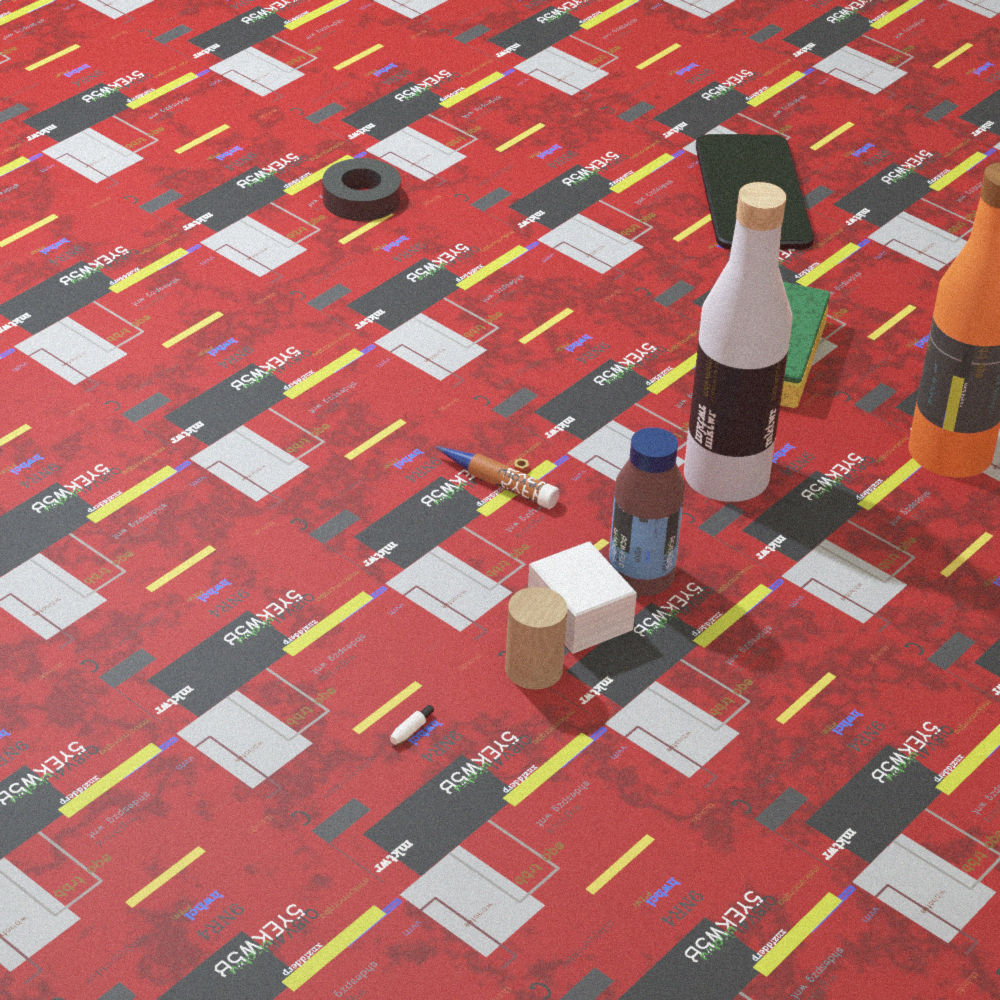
Query: Please identify which of the phone at column 745, row 166 and the cylinder at column 535, row 637 is nearest the camera.
Result: cylinder
Query: What's the depth of the block at column 587, row 595 in this frame in metres? Leave out the unit.
Result: 1.52
Query: Check if the point at column 371, row 219 is closer to camera than the point at column 707, row 469. Yes or no?
Result: No.
Query: Is the separation between the bottle at column 648, row 513 and the camera under 3 m? Yes or no?
Result: Yes.
Query: How much is the distance from the bottle at column 648, row 513 to the block at column 587, row 595 in metres? Leave out the unit.
Result: 0.07
Query: the depth at the point at column 294, row 614 in metres? Leave out the unit.
Result: 1.54
Query: Estimate the distance from the camera to the point at column 129, row 311. Answer in metres. Leave out the unit.
Result: 1.79
Query: Figure out whether the point at column 724, row 215 or the point at column 709, row 329 is nearer the camera.
Result: point at column 709, row 329
